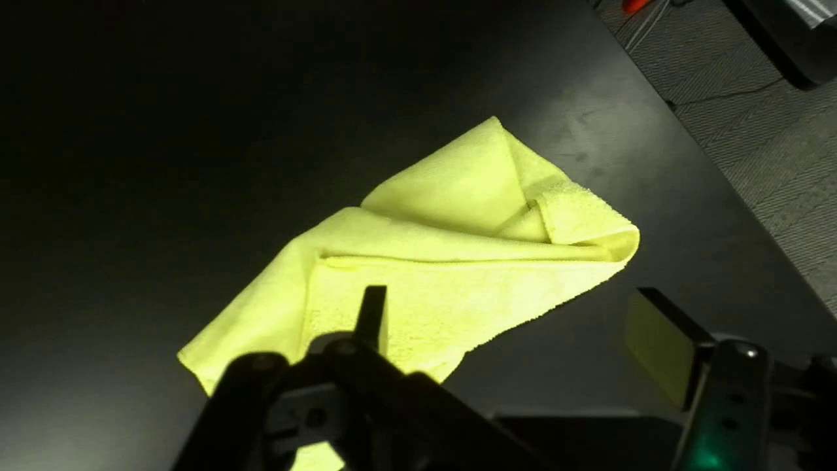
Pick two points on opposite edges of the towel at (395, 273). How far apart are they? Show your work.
Physical size ≈ 13.4 cm
Endpoints: (355, 207), (453, 368)
Size in the image = √((453 − 355)² + (368 − 207)²) = 188 px
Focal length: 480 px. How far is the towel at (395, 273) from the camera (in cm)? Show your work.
Distance = focal length × physical size ÷ size in the image = 480 × 13.4 ÷ 188 = 34.2 cm
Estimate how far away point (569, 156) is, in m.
0.384
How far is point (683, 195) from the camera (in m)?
0.385
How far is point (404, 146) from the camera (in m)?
0.377
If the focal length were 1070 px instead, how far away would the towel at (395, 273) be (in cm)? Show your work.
Distance = focal length × physical size ÷ size in the image = 1070 × 13.4 ÷ 188 = 76.3 cm
